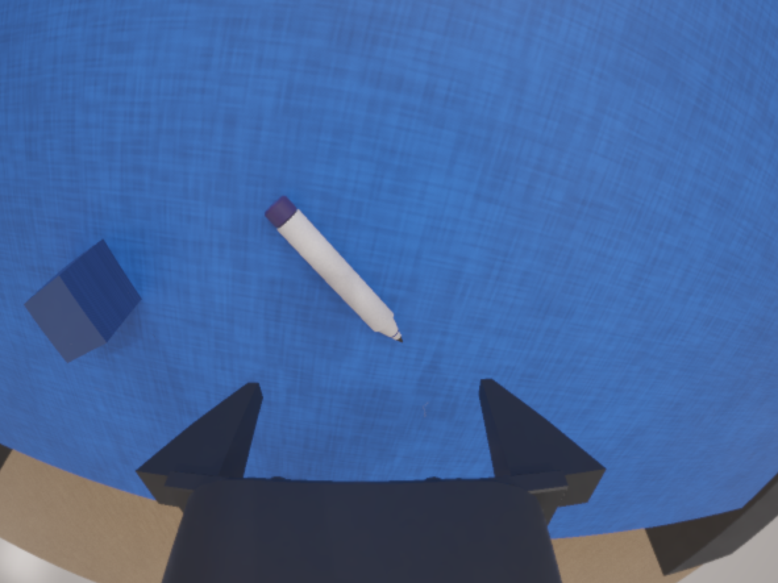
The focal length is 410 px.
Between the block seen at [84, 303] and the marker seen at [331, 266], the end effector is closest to the marker.
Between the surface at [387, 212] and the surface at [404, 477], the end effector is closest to the surface at [387, 212].
